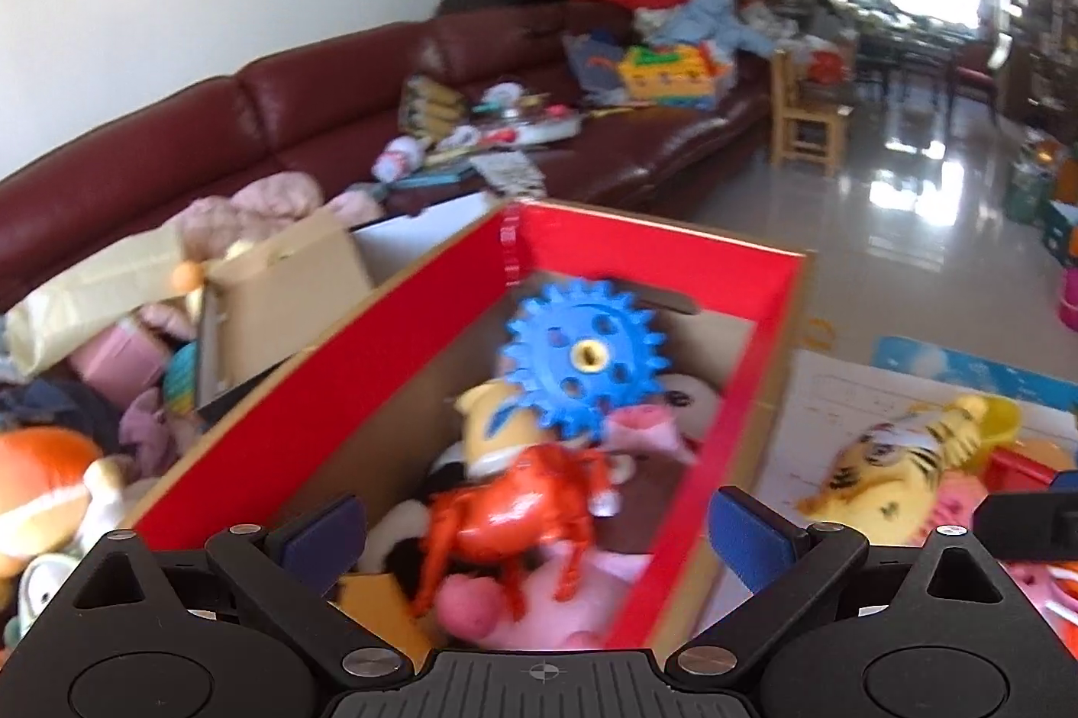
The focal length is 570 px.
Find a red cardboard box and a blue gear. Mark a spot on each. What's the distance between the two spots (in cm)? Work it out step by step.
Red cardboard box: pixel (356, 414), depth: about 38.7 cm
Blue gear: pixel (585, 352), depth: about 43.6 cm
Difference in the image plane: about 16.9 cm
Depth difference = 43.6 - 38.7 = 4.9 cm
Total distance = sqrt(difference in the image plane^2 + depth difference^2) = sqrt(16.9^2 + 4.9^2) = 17.6 cm
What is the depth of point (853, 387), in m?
0.579
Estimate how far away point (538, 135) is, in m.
1.578
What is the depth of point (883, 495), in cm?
35.9
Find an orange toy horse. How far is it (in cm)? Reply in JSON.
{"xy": [535, 503], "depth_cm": 30.7}
